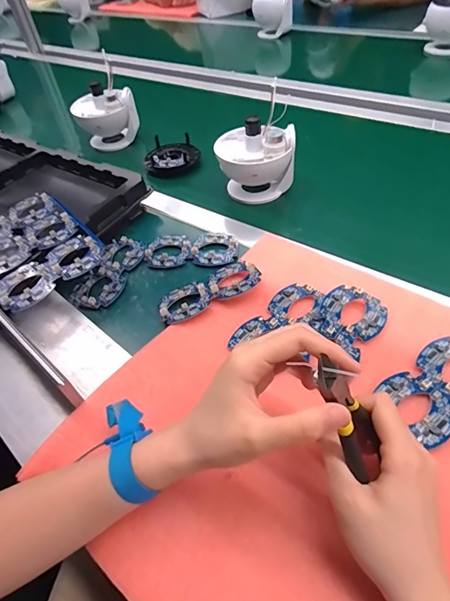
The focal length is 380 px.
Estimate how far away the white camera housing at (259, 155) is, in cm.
59.2
